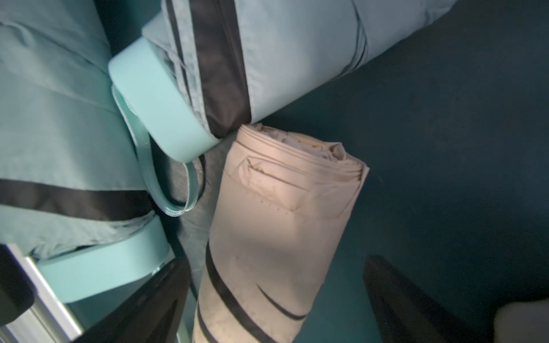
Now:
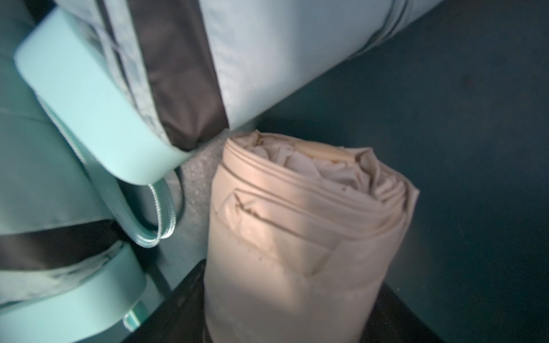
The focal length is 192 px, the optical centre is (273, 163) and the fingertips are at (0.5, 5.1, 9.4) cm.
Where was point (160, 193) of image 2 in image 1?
[190, 172]
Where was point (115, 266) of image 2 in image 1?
[151, 228]
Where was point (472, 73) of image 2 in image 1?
[417, 94]
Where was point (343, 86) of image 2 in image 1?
[327, 100]
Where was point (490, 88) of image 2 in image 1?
[429, 105]
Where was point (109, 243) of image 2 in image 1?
[147, 210]
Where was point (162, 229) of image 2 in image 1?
[187, 202]
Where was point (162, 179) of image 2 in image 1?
[190, 163]
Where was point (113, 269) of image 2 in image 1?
[149, 230]
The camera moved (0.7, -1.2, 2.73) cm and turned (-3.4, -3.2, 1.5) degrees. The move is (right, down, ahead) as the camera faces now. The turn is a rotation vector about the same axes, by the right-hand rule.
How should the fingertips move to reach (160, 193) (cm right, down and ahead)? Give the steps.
In image 1: (190, 172)
Lens distortion: small
Corrected for the turn = (190, 172) rotated by (3.4, 3.2, -1.5) degrees = (203, 163)
Shift in x = 203 − 160 = 43 px
Pixels from centre = 203 − 273 = -70 px
Depth = (focal length × move right − pixels from centre × move ahead) / shift = (192 × 0.7 − (-70) × 2.73) / 43 = (134.4 − (-191.1)) / 43 = 325.5 / 43 = 7.6 cm
Right of the camera = (x − centre x) × depth / focal length = (160 − 273) × 7.6 / 192 = -4.5 cm
Down from the camera = (y − centre y) × depth / focal length = (193 − 163) × 7.6 / 192 = 1.2 cm
Offset = (right, down, depth) − fingertips = (-4.5, 1.2, 7.6) − (0.5, 5.1, 9.4) = (-5.0, -3.9, -1.8) cm
Is that point where the fingertips would close? no
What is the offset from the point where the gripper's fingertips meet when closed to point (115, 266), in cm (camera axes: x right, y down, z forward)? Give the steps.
In image 1: (151, 228)
Lens distortion: small
Corrected for the turn = (151, 228) rotated by (3.4, 3.2, -1.5) degrees = (169, 217)
Shift in x = 169 − 115 = 54 px
Pixels from centre = 169 − 273 = -104 px
Depth = (focal length × move right − pixels from centre × move ahead) / shift = (192 × 0.7 − (-104) × 2.73) / 54 = (134.4 − (-283.92)) / 54 = 418.32 / 54 = 7.7 cm
Right of the camera ≈ -6.4 cm
Down from the camera ≈ 3.9 cm
Offset = (right, down, depth) − fingertips = (-6.4, 3.9, 7.7) − (0.5, 5.1, 9.4) = (-6.9, -1.2, -1.7) cm
Is that point where the fingertips would close? no
